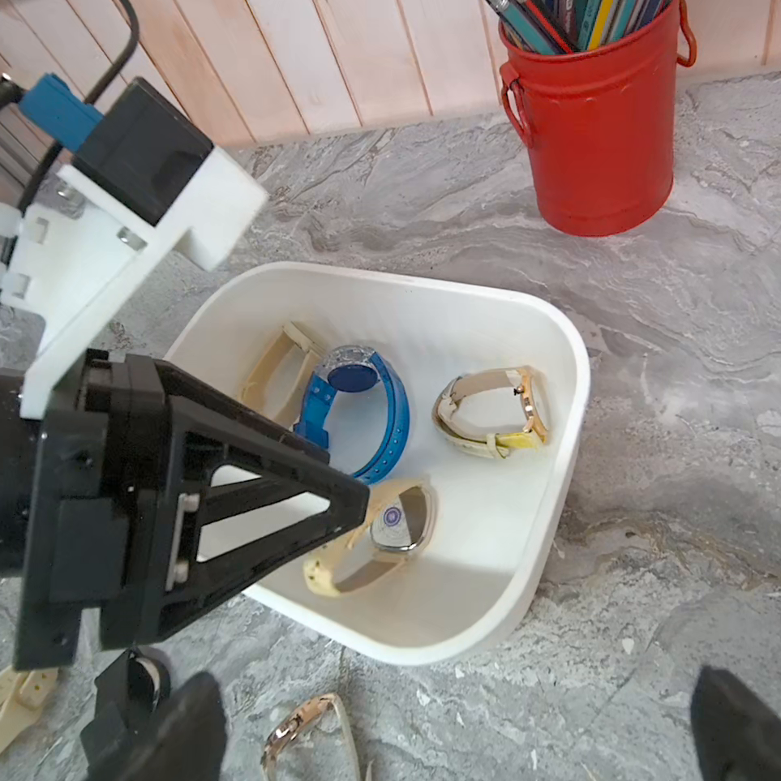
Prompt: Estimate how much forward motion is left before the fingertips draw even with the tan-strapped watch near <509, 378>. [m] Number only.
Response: 0.215

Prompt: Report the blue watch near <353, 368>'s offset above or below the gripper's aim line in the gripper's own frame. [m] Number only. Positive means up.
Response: -0.044

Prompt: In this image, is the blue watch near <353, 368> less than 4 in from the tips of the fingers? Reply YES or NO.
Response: NO

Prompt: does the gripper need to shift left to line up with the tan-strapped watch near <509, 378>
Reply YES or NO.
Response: NO

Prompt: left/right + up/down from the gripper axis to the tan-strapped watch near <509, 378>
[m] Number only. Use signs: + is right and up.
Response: (0.023, -0.041)

